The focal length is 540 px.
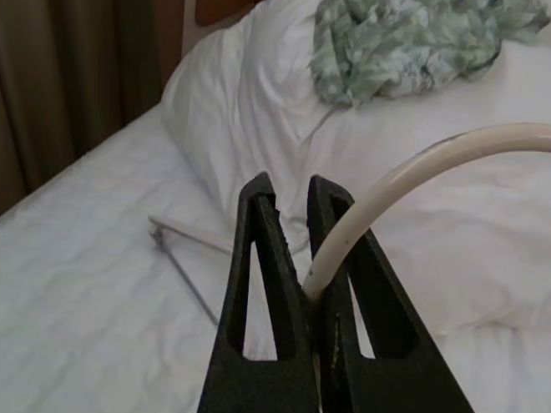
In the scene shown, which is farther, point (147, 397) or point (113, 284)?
point (113, 284)

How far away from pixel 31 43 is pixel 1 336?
1.15 meters

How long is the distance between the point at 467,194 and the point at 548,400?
352mm

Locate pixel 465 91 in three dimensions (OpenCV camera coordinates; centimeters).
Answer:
(31.7, -19.3, 91.4)

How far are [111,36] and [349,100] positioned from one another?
1.33 m

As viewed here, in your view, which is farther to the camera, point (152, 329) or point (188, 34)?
point (188, 34)

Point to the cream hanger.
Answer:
(471,153)

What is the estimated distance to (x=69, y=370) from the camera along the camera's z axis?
812mm

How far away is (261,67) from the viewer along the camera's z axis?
38.95 inches

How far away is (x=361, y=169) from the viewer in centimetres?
90.8

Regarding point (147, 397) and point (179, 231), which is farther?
point (179, 231)

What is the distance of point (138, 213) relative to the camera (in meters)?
1.10

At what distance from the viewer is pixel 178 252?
3.350ft

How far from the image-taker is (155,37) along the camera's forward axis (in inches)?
79.52

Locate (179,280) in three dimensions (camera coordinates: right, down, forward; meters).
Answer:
(-0.175, 0.136, 0.979)

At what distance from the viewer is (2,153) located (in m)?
1.66

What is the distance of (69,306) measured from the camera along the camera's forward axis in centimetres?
90.4

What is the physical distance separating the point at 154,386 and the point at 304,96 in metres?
0.54
